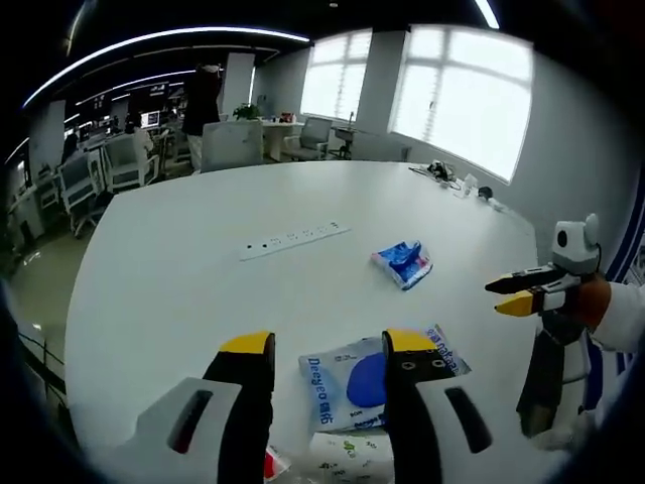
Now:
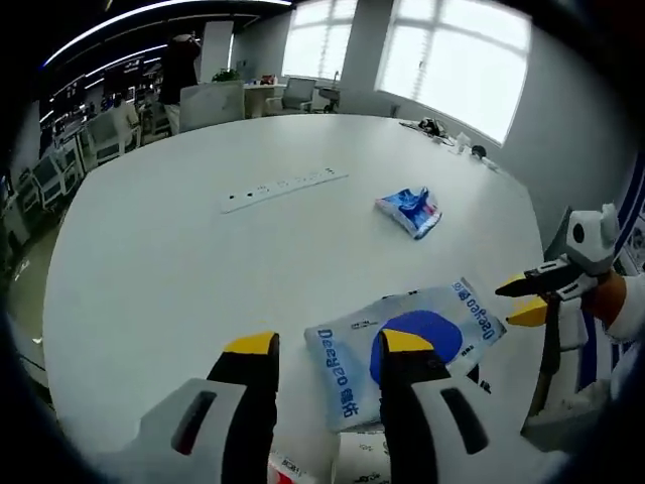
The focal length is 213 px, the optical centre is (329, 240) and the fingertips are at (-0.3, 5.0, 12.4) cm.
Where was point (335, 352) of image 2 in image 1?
[320, 375]
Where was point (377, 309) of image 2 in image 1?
[357, 347]
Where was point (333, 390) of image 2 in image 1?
[314, 402]
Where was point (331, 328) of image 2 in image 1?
[319, 357]
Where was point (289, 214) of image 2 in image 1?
[296, 265]
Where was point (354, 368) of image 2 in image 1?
[333, 388]
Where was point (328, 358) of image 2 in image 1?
[313, 378]
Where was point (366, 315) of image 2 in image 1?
[348, 350]
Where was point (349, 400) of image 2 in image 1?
[326, 411]
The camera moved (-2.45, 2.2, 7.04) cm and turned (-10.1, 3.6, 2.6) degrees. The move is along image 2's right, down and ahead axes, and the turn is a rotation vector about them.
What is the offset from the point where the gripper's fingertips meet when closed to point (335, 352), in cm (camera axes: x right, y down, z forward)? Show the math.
In image 1: (320, 375)
Lens distortion: too large to triangulate
Estimated depth ≈ 17.3 cm
Right of the camera ≈ 0.6 cm
Down from the camera ≈ 10.1 cm
From the fingertips = (right, down, depth) - fingertips = (0.6, 10.1, 17.3) - (-0.3, 5.0, 12.4) = (0.9, 5.1, 4.9) cm
Between the fingers? no
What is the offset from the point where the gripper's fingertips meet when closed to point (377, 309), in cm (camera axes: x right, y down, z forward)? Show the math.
In image 1: (357, 347)
Lens distortion: small
Without the rotation = (357, 347) rotated by (10.1, -3.6, -2.6) degrees = (346, 302)
Shift in x = 346 - 377 = -31 px
Pixels from centre = 346 - 329 = 17 px
Depth = (focal length * move right - pixels from centre * move ahead) / shift = (213 * (-2.45) - 17 * 7.04) / (-31) = (-521.85 - 119.68) / (-31) = -641.53 / (-31) = 20.7 cm
Right of the camera ≈ 5.0 cm
Down from the camera ≈ 7.1 cm
From the fingertips = (right, down, depth) - fingertips = (5.0, 7.1, 20.7) - (-0.3, 5.0, 12.4) = (5.3, 2.1, 8.3) cm
Between the fingers? no
